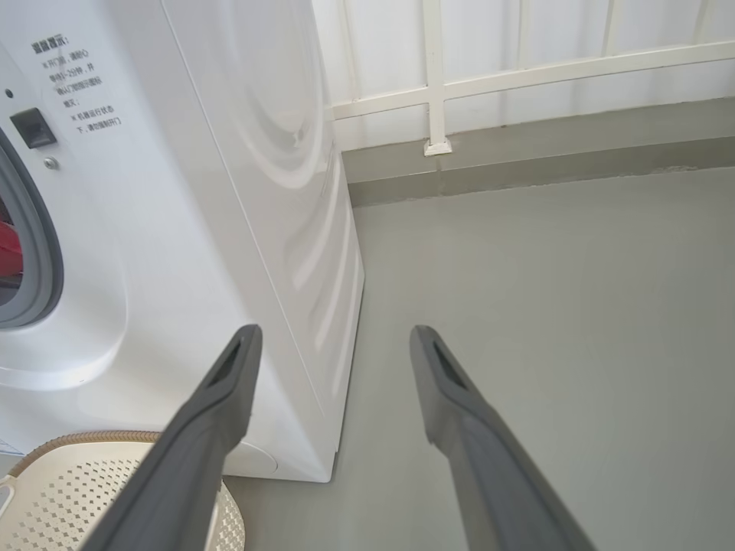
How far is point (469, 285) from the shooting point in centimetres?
78.3

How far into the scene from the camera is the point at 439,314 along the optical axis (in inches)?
28.46

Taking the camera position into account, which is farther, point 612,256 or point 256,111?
point 612,256

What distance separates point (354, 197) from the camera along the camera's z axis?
3.735 ft

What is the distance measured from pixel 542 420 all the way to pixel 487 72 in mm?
961

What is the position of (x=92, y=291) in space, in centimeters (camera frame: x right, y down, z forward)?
(-24.3, 1.4, 30.7)

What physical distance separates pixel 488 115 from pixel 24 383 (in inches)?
50.83

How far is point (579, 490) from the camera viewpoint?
44.2 centimetres

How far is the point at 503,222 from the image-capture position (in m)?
0.952

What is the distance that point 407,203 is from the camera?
1.116m

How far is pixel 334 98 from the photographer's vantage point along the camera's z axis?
115.2 centimetres

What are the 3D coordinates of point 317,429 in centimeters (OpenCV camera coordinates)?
(-5.8, 18.3, 42.5)

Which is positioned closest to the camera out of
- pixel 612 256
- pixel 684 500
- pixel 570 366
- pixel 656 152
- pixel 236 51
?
pixel 236 51

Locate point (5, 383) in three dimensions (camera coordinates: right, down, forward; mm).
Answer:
(-436, 128, 390)

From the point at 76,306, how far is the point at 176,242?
0.175m

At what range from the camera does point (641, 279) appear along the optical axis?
715mm

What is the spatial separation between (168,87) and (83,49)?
0.043 m

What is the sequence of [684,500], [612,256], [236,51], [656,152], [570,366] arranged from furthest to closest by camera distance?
[656,152]
[612,256]
[570,366]
[684,500]
[236,51]

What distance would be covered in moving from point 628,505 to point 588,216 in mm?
650

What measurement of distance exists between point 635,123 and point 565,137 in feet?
0.602

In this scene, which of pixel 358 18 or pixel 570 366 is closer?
pixel 570 366

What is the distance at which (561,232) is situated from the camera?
0.878 m

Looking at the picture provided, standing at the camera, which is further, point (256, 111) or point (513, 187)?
point (513, 187)
